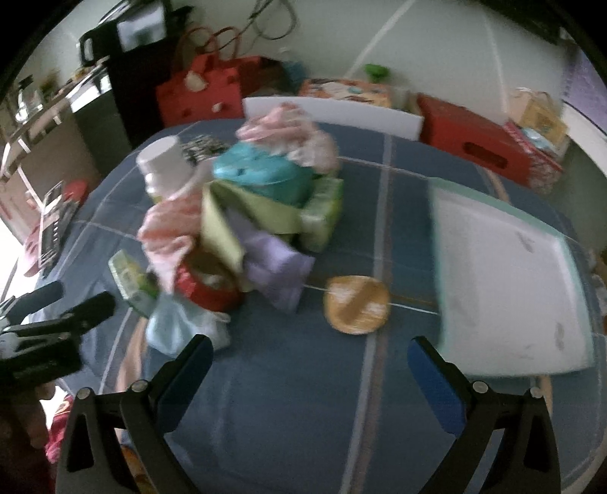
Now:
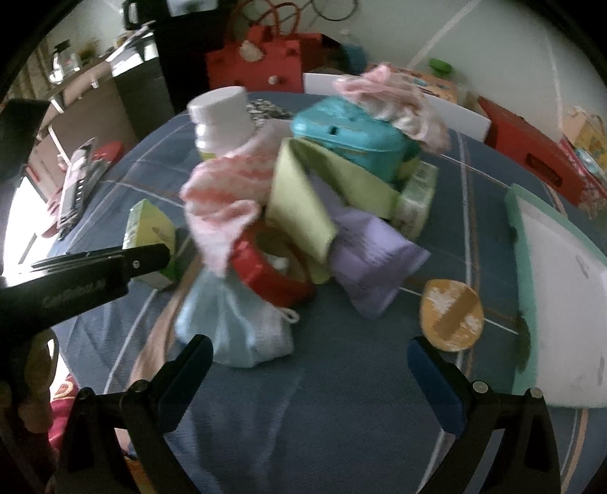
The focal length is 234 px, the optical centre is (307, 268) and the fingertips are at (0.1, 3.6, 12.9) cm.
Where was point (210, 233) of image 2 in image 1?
[161, 263]
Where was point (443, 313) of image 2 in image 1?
[342, 303]
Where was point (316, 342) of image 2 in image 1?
[247, 336]
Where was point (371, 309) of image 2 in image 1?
[284, 306]
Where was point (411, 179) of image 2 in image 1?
[311, 197]
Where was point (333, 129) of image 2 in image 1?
[240, 171]
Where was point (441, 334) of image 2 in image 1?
[343, 320]
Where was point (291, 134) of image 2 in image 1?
[212, 178]
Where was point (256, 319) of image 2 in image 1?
[199, 322]
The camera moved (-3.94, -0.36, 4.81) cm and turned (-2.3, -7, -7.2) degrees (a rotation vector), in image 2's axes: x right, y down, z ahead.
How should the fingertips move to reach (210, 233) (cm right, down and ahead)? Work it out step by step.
Same point in image 1: (161, 263)
Lens distortion: too large to triangulate
Depth ~ 12.9 cm
Right of the camera ~ -5.7 cm
Down from the camera ~ -2.0 cm
From the fingertips = (right, down, depth) - fingertips = (-5.7, -2.0, 12.9) - (0.1, 3.6, 12.9) = (-5.8, -5.6, 0.0) cm
If I closed now, would that point be between the fingertips? no
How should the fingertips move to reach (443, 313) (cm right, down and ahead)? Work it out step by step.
Same point in image 1: (342, 303)
Lens distortion: too large to triangulate
Depth ~ 13.0 cm
Right of the camera ~ 8.7 cm
Down from the camera ~ 2.9 cm
From the fingertips = (right, down, depth) - fingertips = (8.7, 2.9, 13.0) - (0.1, 3.6, 12.9) = (8.6, -0.7, 0.1) cm
If I closed now, would that point be between the fingertips? no
